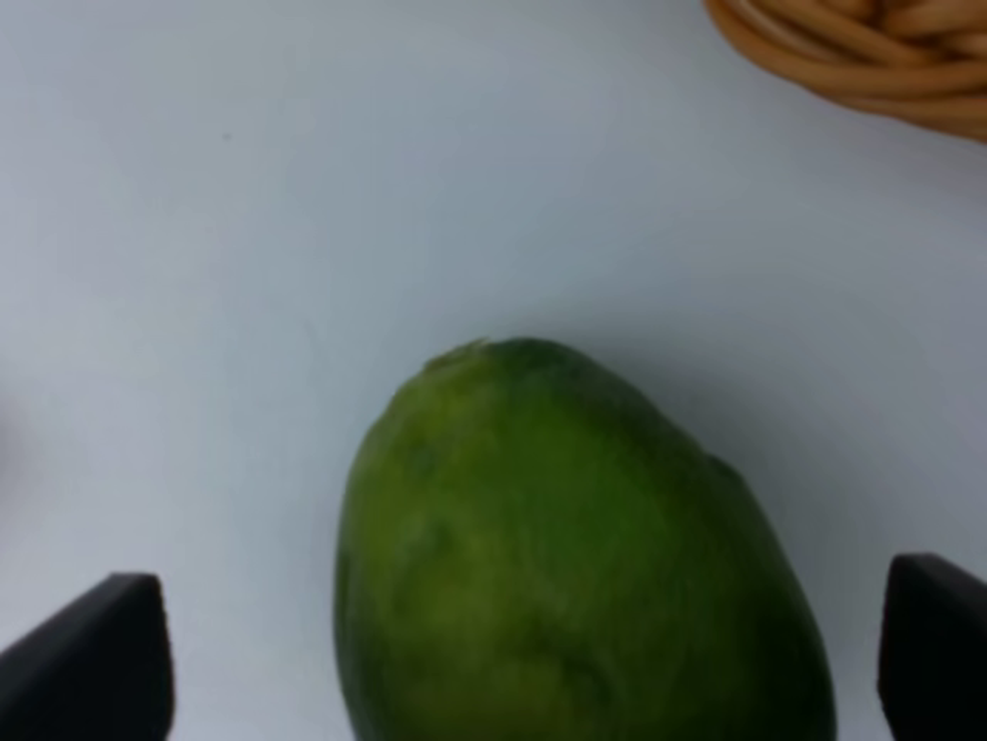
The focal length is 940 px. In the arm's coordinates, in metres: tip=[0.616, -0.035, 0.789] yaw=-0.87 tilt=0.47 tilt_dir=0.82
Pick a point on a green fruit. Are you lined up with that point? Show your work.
Green fruit: pixel (560, 575)
Going straight down, the gripper lands at: (516, 606)
Error right in the picture ≈ 0.005 m
Error up in the picture ≈ 0.006 m
Picture right, in the arm's axes = (cos(yaw), sin(yaw)) = (cos(-0.87), sin(-0.87)) = (0.645, -0.764)
Picture up, in the arm's axes = (-sin(yaw), cos(yaw)) = (0.764, 0.645)
Move = error right × picture right + error up × picture up = 0.005 × (0.645, -0.764) + 0.006 × (0.764, 0.645) = (0.008, 0.000) m
New position = tip + move = (0.616, -0.035) + (0.008, 0.000) = (0.624, -0.035) m
Distance to move = √(0.008² + 0.000²) = 0.008 m
Lined up (within 0.02 m)? 0.008 < 0.02, so yes
